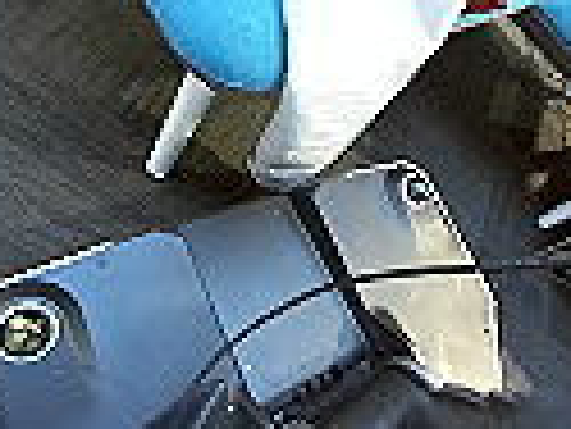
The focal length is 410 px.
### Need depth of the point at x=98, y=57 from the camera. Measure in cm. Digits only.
73.2

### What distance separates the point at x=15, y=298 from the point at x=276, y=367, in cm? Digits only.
29.4

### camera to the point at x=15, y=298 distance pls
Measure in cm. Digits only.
38.9

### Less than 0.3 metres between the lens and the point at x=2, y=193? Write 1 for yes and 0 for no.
0

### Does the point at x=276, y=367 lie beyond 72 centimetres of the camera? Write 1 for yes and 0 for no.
0

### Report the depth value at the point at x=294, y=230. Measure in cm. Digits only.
59.4

